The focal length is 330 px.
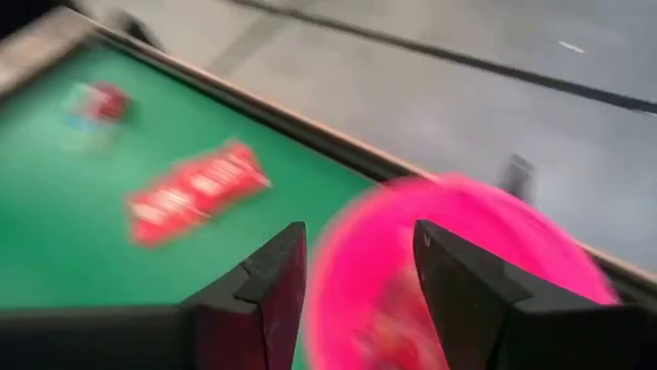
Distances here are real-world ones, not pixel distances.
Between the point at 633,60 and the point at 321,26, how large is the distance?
1.538 meters

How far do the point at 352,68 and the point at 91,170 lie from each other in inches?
59.09

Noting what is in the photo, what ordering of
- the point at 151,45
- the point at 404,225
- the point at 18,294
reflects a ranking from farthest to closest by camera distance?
the point at 151,45 → the point at 18,294 → the point at 404,225

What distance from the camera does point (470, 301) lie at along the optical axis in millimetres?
70

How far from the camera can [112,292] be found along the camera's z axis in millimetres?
326

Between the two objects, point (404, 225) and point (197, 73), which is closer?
point (404, 225)

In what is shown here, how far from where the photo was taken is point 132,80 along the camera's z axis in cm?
51.8

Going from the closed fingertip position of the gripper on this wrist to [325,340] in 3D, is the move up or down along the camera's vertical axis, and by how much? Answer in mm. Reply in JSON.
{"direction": "down", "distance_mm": 67}

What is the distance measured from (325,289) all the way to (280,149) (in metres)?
0.231

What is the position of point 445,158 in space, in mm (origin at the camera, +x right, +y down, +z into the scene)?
(475, -97, 1345)

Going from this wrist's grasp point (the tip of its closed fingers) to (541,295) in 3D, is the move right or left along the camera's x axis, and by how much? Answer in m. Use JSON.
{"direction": "right", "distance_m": 0.029}

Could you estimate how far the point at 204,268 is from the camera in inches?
12.76

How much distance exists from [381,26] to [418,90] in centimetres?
57.8

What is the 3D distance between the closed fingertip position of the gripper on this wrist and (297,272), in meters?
0.028

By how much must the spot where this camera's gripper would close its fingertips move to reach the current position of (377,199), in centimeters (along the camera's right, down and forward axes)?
(2.0, -0.8, 9.7)

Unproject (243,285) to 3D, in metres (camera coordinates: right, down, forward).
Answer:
(-0.017, 0.020, 0.066)

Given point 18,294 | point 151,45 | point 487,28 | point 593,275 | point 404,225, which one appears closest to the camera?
point 593,275

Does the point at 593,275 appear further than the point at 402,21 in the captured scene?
No

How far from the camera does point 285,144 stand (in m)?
0.395

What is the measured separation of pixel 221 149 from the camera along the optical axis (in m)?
0.406

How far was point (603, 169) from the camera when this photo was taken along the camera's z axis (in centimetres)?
120.7

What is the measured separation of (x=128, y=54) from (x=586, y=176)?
144.5 centimetres

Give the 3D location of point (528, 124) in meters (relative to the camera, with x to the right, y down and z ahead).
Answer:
(0.830, -0.239, 1.369)

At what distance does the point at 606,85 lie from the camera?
1413 millimetres

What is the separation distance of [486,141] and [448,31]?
77.3 centimetres

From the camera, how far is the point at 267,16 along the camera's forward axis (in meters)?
2.152

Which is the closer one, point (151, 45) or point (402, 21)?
point (151, 45)
